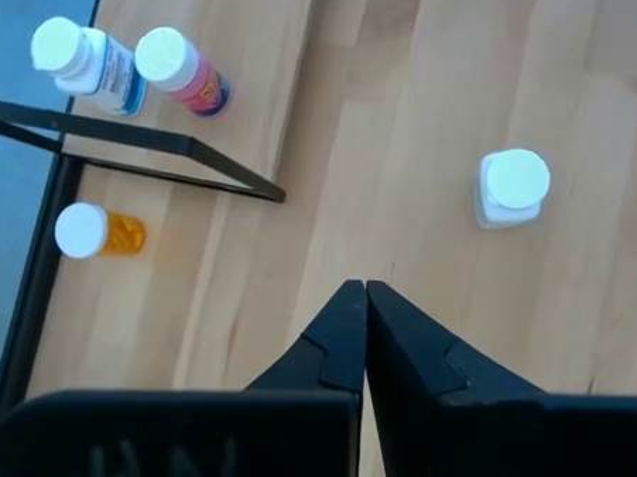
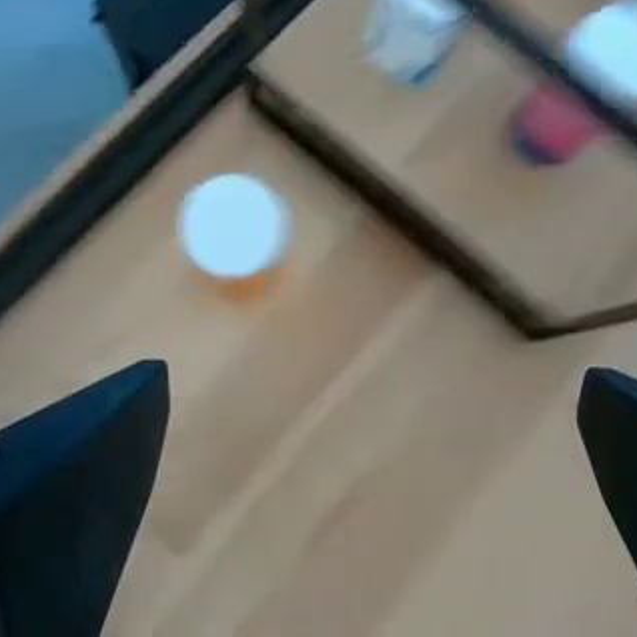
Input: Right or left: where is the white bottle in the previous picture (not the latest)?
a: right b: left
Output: b: left
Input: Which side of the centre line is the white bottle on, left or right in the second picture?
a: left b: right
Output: b: right
